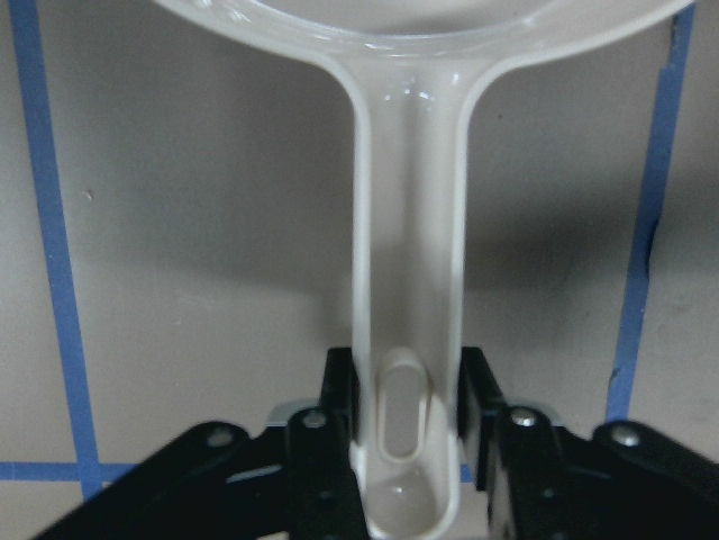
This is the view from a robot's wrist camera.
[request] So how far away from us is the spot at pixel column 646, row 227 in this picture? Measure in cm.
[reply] 21.8 centimetres.
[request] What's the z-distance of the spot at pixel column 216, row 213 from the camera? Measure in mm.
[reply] Roughly 212 millimetres from the viewpoint.
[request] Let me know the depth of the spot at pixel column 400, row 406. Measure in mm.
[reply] Its depth is about 167 millimetres.
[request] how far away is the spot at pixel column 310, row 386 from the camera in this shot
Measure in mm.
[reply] I'd say 228 millimetres.
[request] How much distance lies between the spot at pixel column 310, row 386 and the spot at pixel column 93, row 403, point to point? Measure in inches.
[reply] Somewhere around 3.8 inches.
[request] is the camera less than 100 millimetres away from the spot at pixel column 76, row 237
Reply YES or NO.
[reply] NO.
